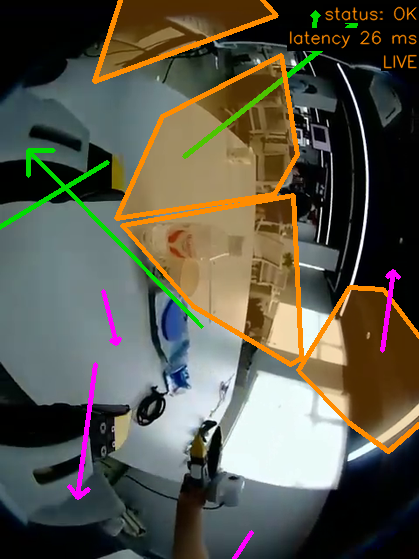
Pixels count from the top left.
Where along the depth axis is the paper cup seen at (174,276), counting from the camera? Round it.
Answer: 0.31 metres
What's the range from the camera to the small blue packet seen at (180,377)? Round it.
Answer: 0.51 metres
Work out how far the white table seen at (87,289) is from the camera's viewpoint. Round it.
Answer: 0.23 metres
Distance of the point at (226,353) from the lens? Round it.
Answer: 1.06 metres
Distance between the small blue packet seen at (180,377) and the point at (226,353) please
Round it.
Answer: 0.60 metres
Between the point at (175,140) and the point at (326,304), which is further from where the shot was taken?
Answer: The point at (326,304)
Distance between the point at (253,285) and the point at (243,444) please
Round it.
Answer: 2.80 metres
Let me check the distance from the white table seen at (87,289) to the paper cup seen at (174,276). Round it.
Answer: 0.14 metres
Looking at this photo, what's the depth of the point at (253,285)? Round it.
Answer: 3.54 metres
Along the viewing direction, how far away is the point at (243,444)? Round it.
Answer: 1.81 metres
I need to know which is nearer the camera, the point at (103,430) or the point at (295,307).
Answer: The point at (103,430)
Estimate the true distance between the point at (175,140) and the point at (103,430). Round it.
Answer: 0.46 metres
